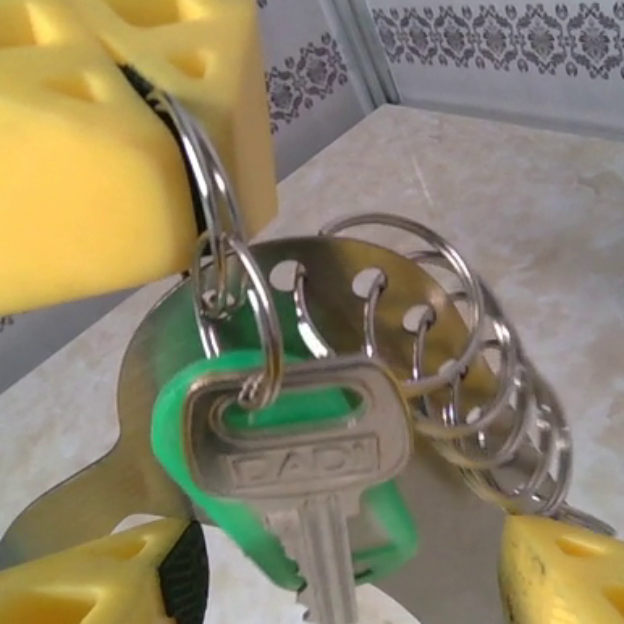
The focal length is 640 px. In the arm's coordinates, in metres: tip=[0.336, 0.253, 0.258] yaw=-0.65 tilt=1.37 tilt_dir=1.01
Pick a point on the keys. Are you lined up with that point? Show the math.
Keys: pixel (299, 461)
Going straight down, the gripper lands at: (352, 547)
Offset right in the image ≈ 0.001 m
Offset up in the image ≈ 0.000 m
Image right, in the arm's axes = (cos(yaw), sin(yaw)) = (cos(-0.65), sin(-0.65)) = (0.796, -0.605)
Image up, in the arm's axes = (-sin(yaw), cos(yaw)) = (0.605, 0.796)
Move = offset right × image right + offset up × image up = 0.001 × (0.796, -0.605) + 0.000 × (0.605, 0.796) = (0.001, -0.001) m
New position = tip + move = (0.336, 0.253) + (0.001, -0.001) = (0.337, 0.252) m
Distance to move = √(0.001² + (-0.001)²) = 0.001 m
Lined up (within 0.02 m)? 0.001 < 0.02, so yes
